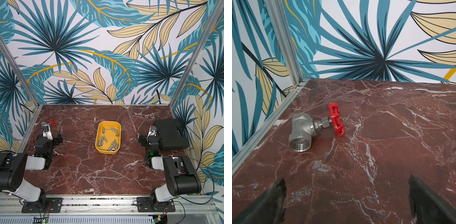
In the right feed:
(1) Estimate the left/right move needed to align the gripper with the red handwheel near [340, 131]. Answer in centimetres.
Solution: left: 1.3 centimetres
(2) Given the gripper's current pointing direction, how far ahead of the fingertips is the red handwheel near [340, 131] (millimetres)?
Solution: about 129 millimetres
